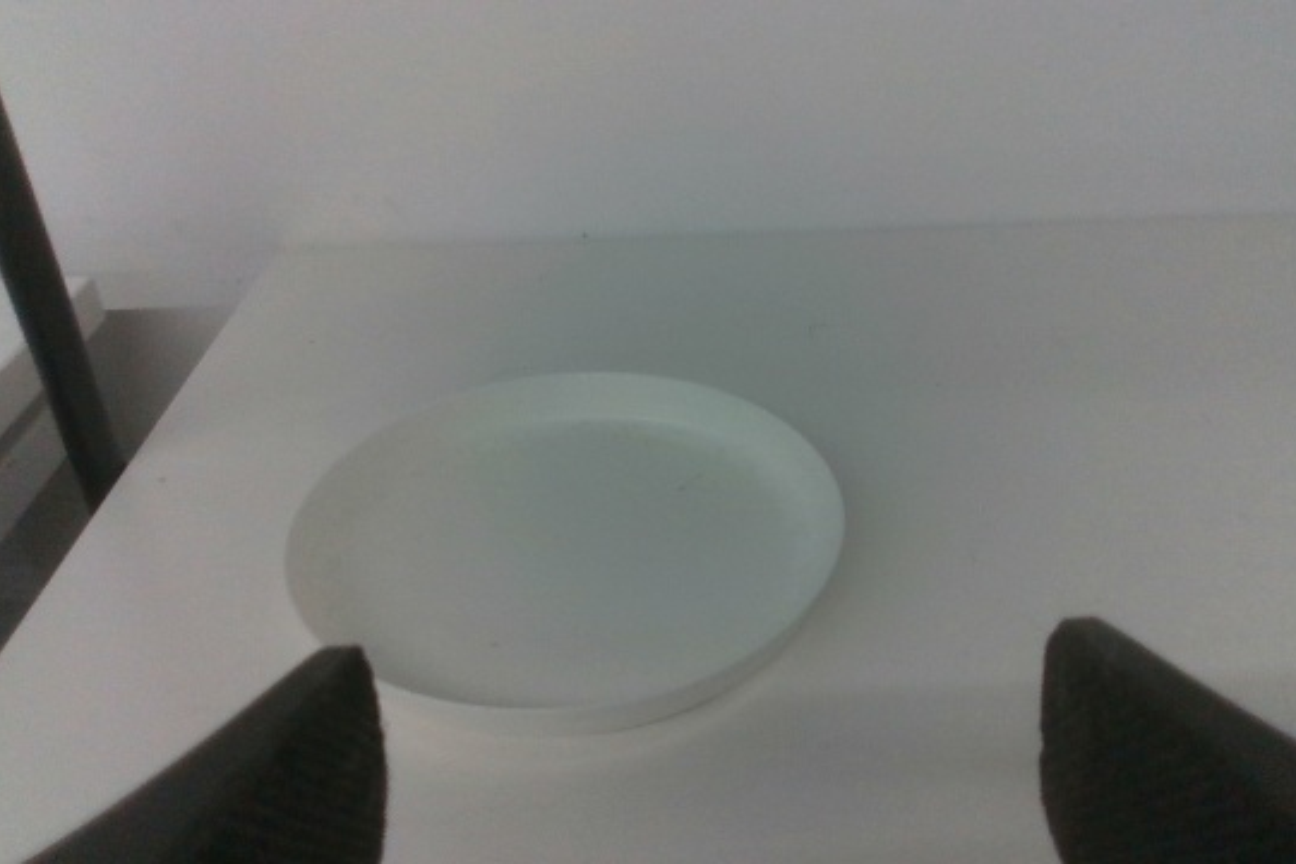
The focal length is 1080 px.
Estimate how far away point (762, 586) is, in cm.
35.5
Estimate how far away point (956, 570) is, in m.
0.365
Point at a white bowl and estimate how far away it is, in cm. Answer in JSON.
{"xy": [570, 541], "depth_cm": 37.9}
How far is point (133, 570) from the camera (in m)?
0.376
